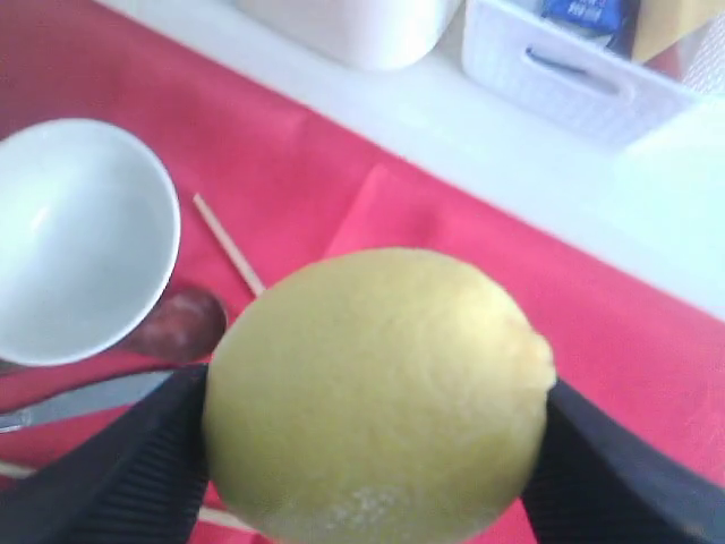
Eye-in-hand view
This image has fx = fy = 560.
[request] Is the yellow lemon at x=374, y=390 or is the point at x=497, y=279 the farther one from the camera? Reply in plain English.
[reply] The point at x=497, y=279 is further away.
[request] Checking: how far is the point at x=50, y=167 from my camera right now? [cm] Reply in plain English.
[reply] The point at x=50, y=167 sits about 32.5 centimetres away.
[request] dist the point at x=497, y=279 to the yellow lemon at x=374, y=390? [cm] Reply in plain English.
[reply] Best guess: 25.2 centimetres.
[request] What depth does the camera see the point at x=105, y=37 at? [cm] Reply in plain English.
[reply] Estimated at 37.2 centimetres.
